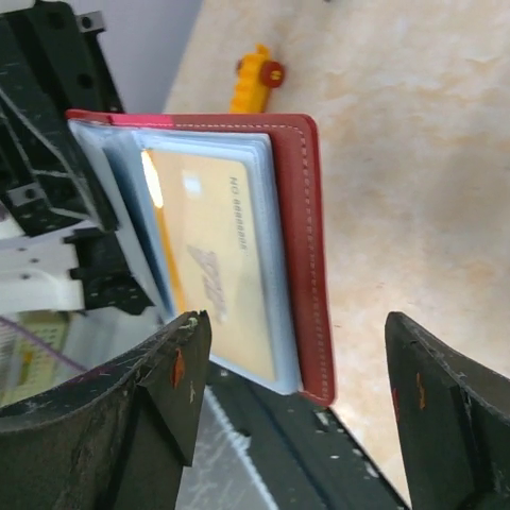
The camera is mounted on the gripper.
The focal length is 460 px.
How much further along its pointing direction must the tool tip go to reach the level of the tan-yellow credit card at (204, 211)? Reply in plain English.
3.5 cm forward.

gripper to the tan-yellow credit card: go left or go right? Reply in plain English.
It's left for the tan-yellow credit card.

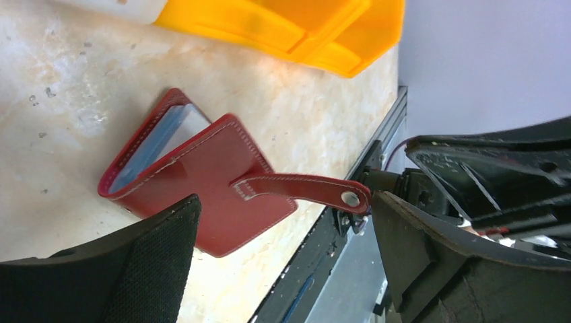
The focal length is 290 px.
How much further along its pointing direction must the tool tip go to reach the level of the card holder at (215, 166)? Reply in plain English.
2.0 cm forward.

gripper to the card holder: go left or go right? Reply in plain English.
It's left for the card holder.

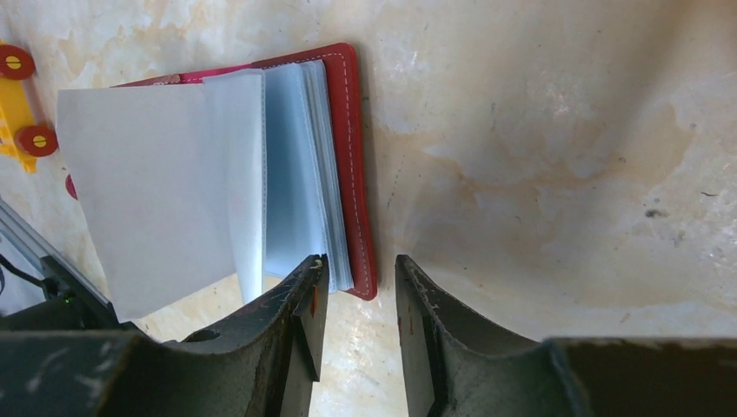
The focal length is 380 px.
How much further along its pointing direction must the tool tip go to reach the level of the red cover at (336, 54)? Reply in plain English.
5.1 cm forward.

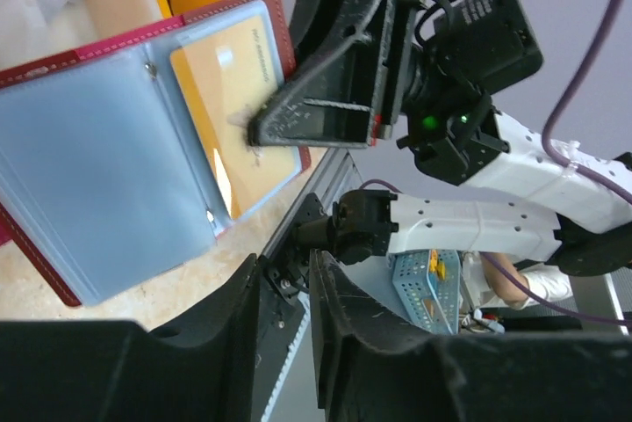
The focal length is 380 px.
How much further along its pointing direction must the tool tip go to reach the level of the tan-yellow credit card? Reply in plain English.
7.6 cm forward.

